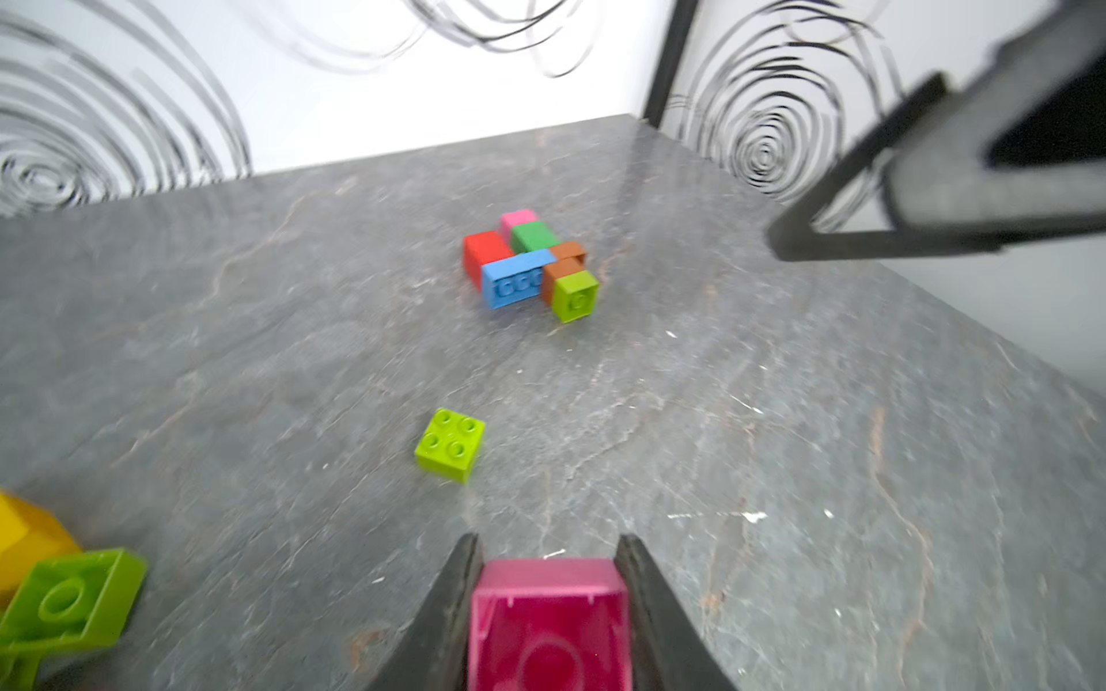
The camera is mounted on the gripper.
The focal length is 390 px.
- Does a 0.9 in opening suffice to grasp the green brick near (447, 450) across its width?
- Nope
